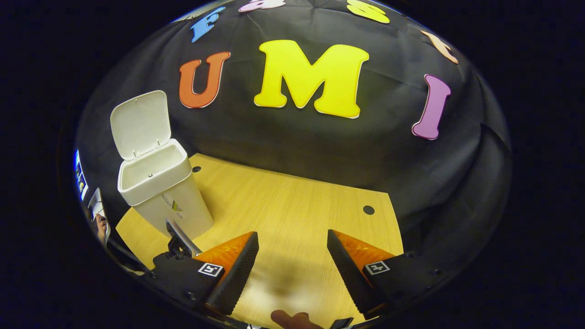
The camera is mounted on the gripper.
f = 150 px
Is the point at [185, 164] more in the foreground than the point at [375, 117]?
yes
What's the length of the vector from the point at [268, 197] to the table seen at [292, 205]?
103mm
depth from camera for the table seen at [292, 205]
547mm
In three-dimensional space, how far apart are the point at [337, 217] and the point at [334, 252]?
435mm
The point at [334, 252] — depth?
118mm
